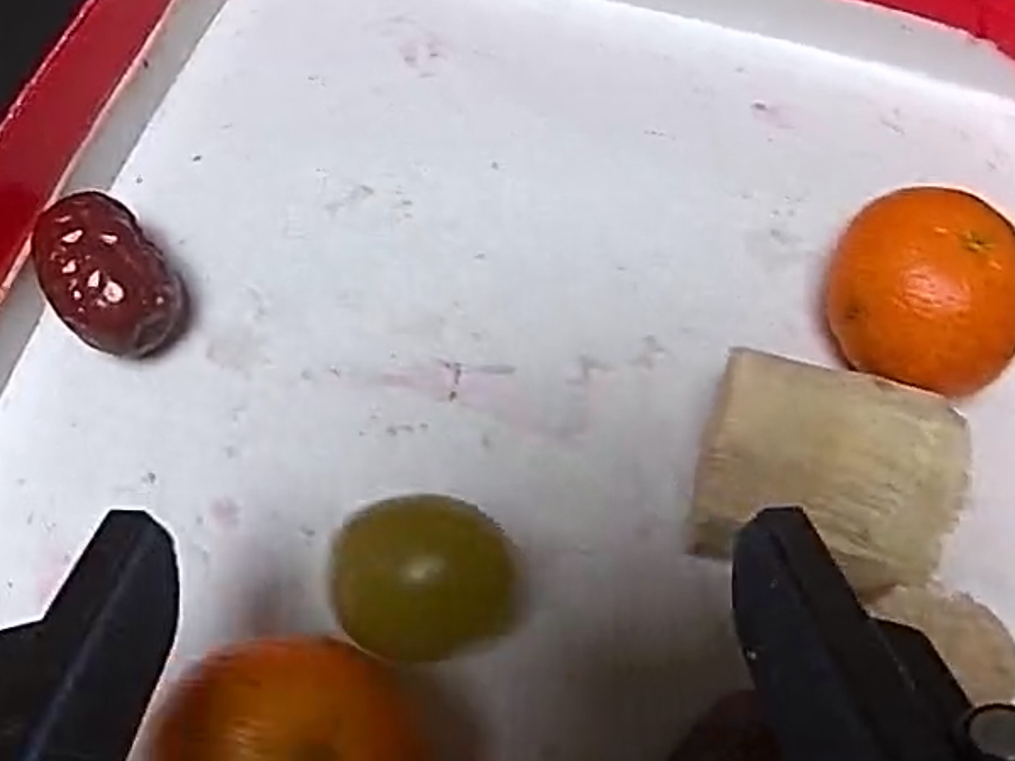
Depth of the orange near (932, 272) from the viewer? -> 15.4cm
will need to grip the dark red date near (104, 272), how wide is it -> 2.0cm
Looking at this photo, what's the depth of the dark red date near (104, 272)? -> 16.6cm
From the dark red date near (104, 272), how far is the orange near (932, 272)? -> 13.4cm
